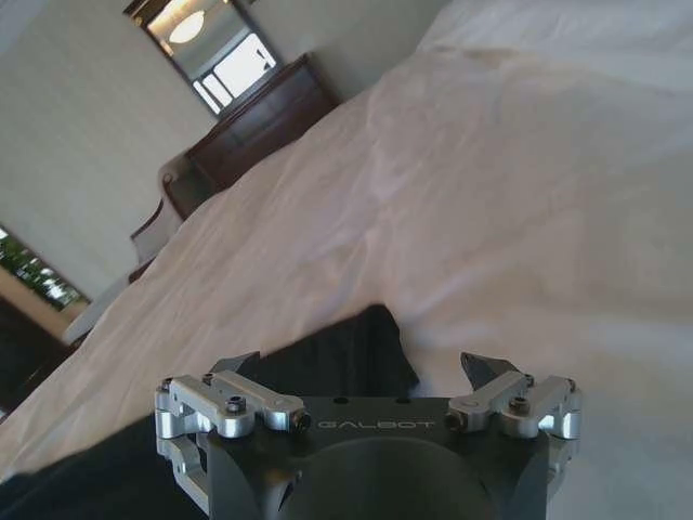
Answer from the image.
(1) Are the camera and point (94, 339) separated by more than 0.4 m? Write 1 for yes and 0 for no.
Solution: 1
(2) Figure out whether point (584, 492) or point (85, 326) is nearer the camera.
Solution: point (584, 492)
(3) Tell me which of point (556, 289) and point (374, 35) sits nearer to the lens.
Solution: point (556, 289)
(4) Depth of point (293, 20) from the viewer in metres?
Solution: about 3.16 m
